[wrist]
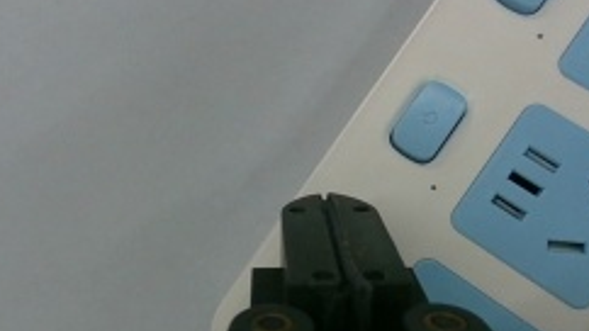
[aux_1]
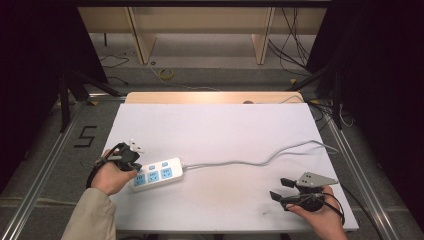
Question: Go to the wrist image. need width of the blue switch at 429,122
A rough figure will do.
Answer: Something like 12 millimeters.

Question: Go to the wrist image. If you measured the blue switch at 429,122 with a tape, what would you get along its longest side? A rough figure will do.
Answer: About 18 millimeters.

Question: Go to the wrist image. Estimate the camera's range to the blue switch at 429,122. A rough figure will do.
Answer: Depth: 121 millimeters.

